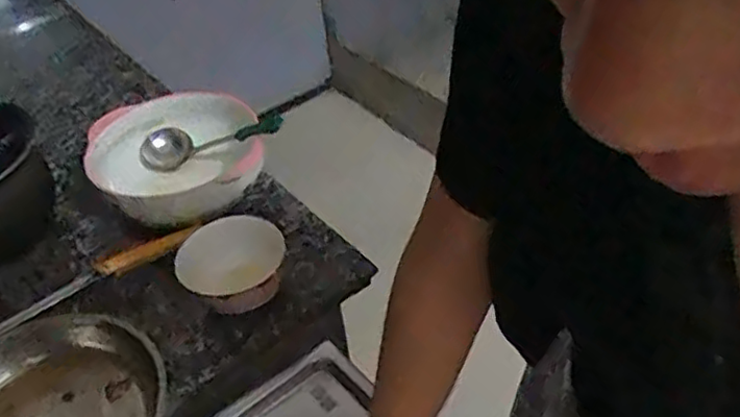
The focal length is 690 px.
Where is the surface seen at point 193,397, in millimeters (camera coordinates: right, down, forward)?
(-167, 179, 650)

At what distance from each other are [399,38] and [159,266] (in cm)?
140.5

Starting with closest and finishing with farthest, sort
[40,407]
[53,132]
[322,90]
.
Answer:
[40,407] → [53,132] → [322,90]

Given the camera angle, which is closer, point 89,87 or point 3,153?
point 3,153

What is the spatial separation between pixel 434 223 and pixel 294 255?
1.044 ft

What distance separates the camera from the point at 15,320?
673 mm

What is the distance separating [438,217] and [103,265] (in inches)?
16.63

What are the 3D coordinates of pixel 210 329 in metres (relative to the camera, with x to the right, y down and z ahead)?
(-0.161, 0.122, 0.693)

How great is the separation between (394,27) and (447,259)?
1.618 meters

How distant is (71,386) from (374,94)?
1.421 meters

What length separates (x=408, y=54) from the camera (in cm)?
192.3

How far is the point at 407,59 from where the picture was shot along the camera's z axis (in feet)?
6.288

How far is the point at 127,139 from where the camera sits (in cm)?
85.2

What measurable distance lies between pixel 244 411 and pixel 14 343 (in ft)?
0.785

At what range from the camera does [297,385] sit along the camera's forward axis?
65.2 centimetres

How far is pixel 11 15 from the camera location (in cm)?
183.7

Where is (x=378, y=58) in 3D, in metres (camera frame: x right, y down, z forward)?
(0.025, -0.420, 1.931)

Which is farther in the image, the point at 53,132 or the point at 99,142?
the point at 53,132

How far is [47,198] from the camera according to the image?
95.1 cm

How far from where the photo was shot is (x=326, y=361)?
2.204 feet

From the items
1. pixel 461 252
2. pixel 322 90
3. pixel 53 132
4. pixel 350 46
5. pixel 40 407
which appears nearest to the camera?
pixel 461 252

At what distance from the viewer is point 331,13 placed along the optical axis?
198.6 cm

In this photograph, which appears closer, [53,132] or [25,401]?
[25,401]
